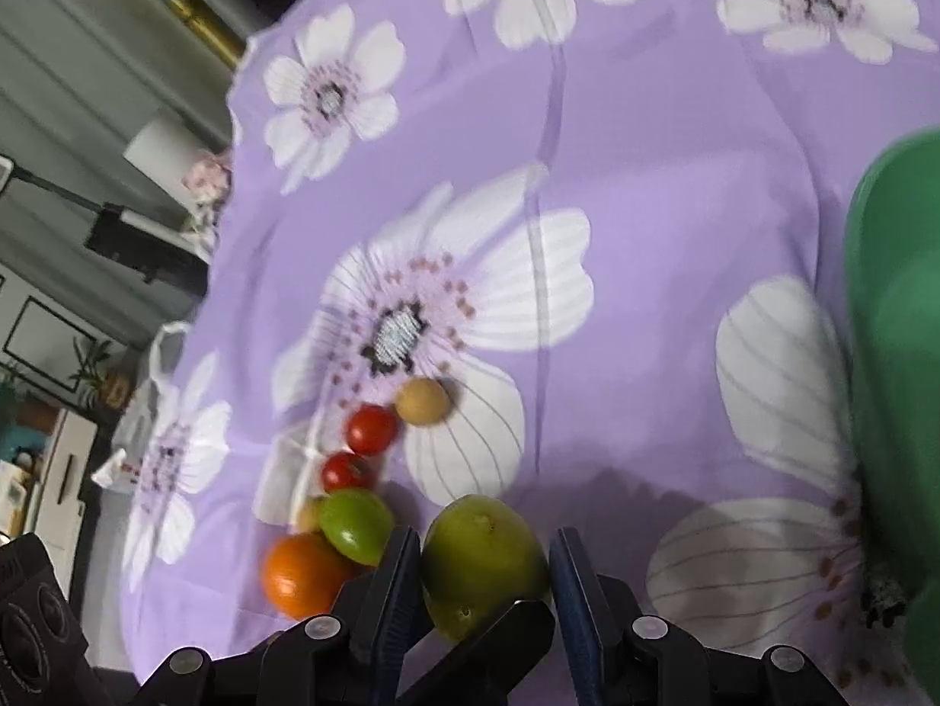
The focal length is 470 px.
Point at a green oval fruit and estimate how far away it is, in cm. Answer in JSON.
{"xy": [354, 521], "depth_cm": 21.0}
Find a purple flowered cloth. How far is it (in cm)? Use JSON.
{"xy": [553, 155], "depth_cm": 27.7}
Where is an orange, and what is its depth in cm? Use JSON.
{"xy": [303, 572], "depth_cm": 20.3}
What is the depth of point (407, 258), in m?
0.281
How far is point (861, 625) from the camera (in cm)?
9.6
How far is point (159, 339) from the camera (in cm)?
65.4
